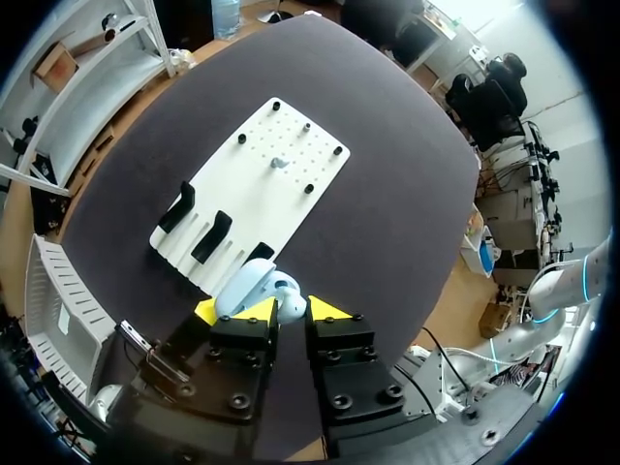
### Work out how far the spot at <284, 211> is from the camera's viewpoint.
27.7 centimeters

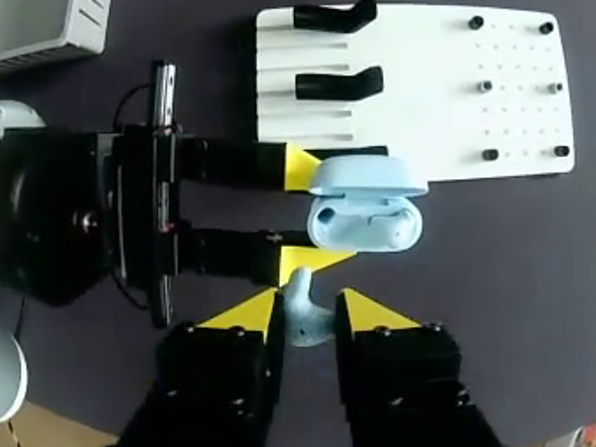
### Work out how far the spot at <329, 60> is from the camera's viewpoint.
29.1 centimeters

